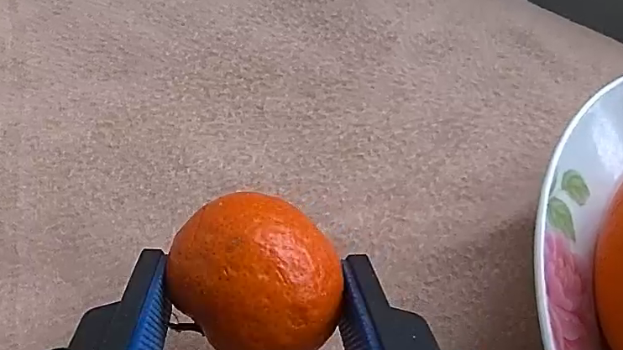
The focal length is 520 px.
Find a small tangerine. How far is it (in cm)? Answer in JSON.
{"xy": [254, 290], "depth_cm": 9.6}
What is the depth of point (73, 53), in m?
0.235
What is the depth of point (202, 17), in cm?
23.6
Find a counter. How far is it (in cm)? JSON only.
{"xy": [246, 75], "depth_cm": 21.0}
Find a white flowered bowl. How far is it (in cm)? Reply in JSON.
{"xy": [582, 142], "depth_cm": 13.6}
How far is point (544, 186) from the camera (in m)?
0.126
